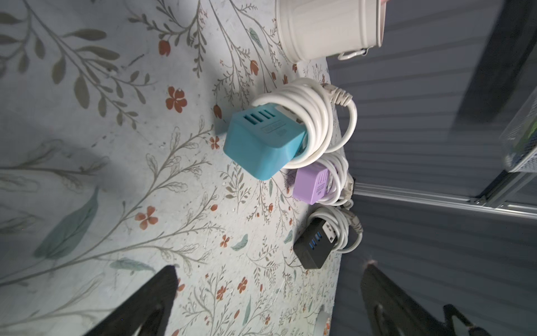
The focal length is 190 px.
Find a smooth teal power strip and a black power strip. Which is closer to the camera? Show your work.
Smooth teal power strip: at (265, 135), depth ≈ 14.4 cm
Black power strip: at (316, 242), depth ≈ 32.6 cm
Compare the depths: 14.4 < 32.6
Closer: smooth teal power strip
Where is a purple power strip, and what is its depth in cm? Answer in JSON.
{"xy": [314, 174], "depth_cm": 25.5}
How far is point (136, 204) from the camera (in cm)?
11.7
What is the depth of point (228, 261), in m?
0.193
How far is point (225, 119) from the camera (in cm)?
17.4
